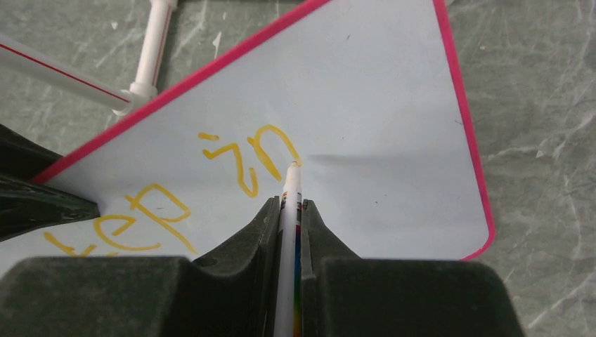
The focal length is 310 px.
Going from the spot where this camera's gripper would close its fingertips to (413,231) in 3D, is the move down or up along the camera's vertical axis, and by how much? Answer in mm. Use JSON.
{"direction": "down", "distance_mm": 35}

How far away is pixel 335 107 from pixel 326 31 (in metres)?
0.04

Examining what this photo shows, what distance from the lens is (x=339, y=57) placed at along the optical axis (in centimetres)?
17.6

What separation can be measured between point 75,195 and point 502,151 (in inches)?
15.20

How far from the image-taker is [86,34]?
18.41 inches

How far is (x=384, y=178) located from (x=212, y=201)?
0.405 ft

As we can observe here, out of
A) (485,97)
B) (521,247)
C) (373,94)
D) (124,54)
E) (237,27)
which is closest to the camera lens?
(373,94)

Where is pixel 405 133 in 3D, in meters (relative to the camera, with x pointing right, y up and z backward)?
(0.069, 0.023, -0.207)

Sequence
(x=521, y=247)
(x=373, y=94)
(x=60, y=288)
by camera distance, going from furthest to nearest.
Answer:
(x=521, y=247)
(x=373, y=94)
(x=60, y=288)

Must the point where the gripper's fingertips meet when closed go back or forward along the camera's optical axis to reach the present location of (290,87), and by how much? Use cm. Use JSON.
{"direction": "forward", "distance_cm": 3.0}

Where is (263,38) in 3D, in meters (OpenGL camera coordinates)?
(-0.021, 0.069, -0.164)

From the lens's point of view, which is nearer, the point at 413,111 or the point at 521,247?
the point at 413,111

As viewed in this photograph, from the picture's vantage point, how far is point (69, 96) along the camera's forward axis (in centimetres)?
45.8

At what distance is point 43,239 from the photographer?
203 mm

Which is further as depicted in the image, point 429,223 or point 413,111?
point 429,223

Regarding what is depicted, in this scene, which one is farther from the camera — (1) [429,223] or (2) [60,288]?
(1) [429,223]

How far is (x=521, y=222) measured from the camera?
12.45 inches

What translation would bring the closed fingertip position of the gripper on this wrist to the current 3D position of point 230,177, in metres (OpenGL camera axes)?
(-0.043, 0.012, -0.055)

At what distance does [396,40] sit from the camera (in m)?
0.18

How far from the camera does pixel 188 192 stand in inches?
8.04

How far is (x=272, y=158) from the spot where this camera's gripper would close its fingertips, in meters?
0.06

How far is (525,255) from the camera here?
0.31 m

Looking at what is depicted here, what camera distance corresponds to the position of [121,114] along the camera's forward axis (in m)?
0.38

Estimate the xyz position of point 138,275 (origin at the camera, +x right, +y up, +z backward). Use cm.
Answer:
(-1.8, -1.2, -3.3)

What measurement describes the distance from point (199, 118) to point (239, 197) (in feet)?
0.20

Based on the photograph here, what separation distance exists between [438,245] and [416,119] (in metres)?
0.12

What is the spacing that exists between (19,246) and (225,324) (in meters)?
0.24
